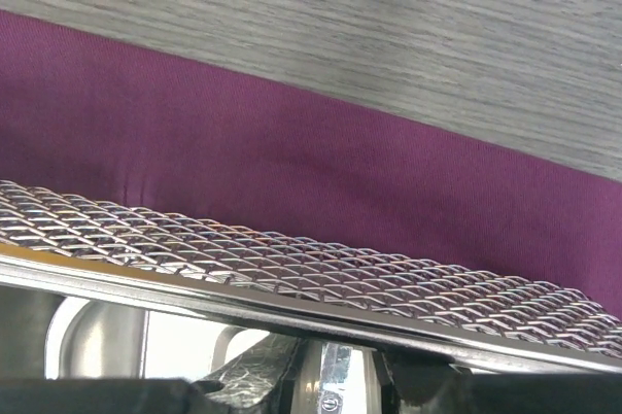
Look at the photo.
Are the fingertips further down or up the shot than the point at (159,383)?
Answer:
up
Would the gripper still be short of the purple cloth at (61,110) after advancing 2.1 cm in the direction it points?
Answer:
yes
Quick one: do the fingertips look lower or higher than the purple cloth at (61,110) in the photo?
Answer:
lower
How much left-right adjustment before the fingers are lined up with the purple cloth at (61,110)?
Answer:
left: 8.4 cm
